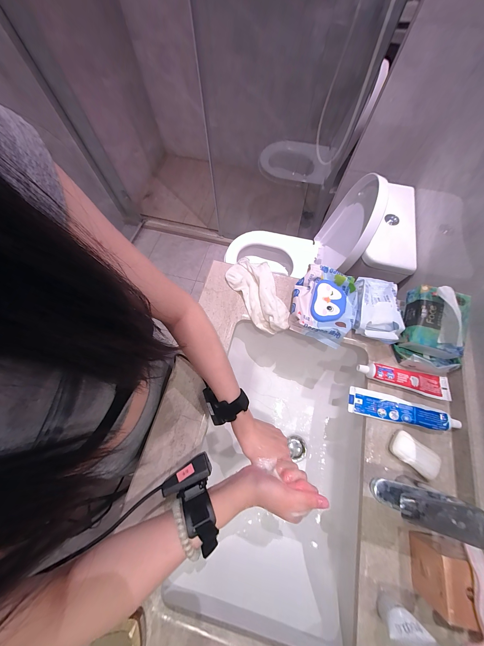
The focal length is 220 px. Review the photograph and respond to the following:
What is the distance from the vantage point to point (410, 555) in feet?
1.177

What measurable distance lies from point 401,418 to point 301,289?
1.088ft

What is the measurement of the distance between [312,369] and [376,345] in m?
0.176

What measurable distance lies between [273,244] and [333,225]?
317mm

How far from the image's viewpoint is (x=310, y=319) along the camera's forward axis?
46.5 centimetres

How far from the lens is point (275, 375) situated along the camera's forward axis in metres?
0.626

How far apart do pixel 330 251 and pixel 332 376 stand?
0.802m

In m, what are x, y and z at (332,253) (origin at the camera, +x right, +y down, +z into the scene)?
(0.489, -0.374, 1.161)

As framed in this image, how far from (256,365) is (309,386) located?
0.537ft

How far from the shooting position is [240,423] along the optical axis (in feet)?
1.115

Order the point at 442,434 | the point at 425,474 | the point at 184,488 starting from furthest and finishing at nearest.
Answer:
1. the point at 442,434
2. the point at 425,474
3. the point at 184,488

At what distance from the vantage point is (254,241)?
123.0cm

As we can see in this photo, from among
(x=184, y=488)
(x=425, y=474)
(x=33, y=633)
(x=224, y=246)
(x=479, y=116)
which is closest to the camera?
(x=33, y=633)

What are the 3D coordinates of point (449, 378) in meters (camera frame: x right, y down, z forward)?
(0.437, 0.116, 0.455)

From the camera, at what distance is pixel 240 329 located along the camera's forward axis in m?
0.568

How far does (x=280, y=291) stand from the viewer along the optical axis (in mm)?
538

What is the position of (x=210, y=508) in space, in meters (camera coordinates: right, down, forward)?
(-0.041, 0.240, 0.279)

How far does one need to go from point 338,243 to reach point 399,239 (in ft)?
1.332

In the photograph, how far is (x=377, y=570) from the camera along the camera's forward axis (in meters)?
0.357

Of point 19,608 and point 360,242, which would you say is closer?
point 19,608

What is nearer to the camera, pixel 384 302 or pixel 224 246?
pixel 384 302

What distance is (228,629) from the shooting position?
0.336 meters

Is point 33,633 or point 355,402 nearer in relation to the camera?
point 33,633
